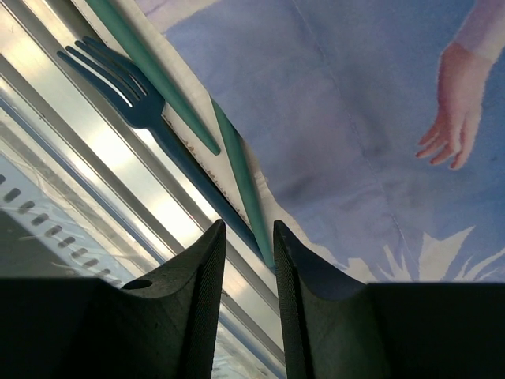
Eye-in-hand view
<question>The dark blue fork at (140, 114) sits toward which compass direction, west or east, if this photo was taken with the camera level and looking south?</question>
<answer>East</answer>
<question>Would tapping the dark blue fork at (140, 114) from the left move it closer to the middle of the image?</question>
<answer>Yes</answer>
